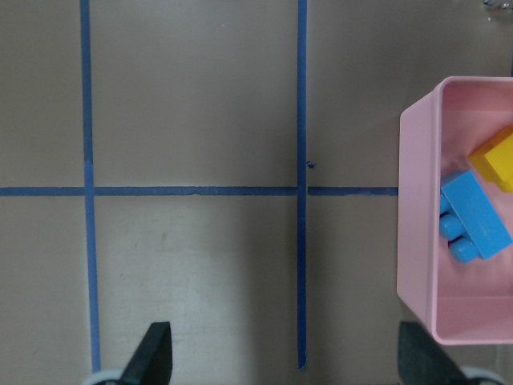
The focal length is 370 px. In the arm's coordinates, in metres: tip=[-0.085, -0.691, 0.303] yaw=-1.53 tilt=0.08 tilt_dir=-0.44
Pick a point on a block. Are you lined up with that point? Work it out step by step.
Block: pixel (474, 230)
Spot straight below the gripper: (261, 230)
Gap right in the picture ≈ 0.241 m
Gap up in the picture ≈ 0.000 m
Picture right, in the arm's axes = (cos(yaw), sin(yaw)) = (cos(-1.53), sin(-1.53)) = (0.041, -0.999)
Picture up, in the arm's axes = (-sin(yaw), cos(yaw)) = (0.999, 0.041)
Move = gap right · picture right + gap up · picture up = 0.241 · (0.041, -0.999) + 0.000 · (0.999, 0.041) = (0.010, -0.241) m
Target = tip + move = (-0.085, -0.691) + (0.010, -0.241) = (-0.075, -0.932) m
Distance to move = √(0.010² + (-0.241)²) = 0.241 m
Lined up (within 0.02 m)? 0.241 ≥ 0.02, so no
